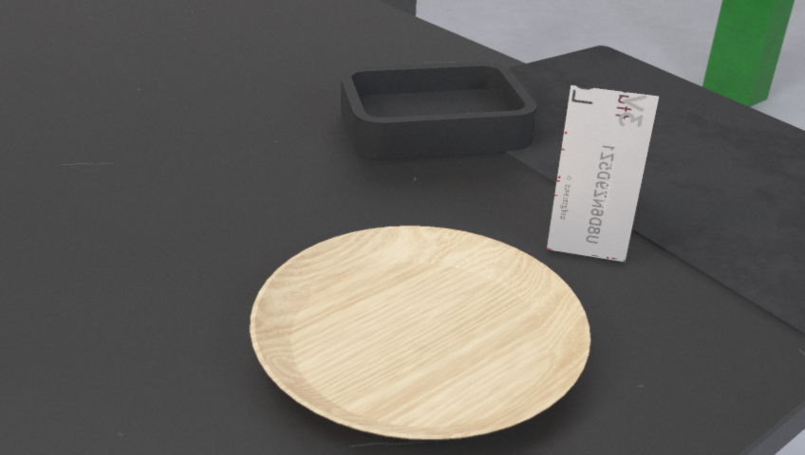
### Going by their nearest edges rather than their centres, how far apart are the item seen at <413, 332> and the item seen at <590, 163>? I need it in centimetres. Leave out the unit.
3

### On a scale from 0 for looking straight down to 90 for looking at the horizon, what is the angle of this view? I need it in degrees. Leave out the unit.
58

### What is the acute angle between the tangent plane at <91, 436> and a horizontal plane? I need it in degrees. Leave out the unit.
0

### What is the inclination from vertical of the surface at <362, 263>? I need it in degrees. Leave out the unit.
61

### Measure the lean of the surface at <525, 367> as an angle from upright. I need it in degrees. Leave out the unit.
90

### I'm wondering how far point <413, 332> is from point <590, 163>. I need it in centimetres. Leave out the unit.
15

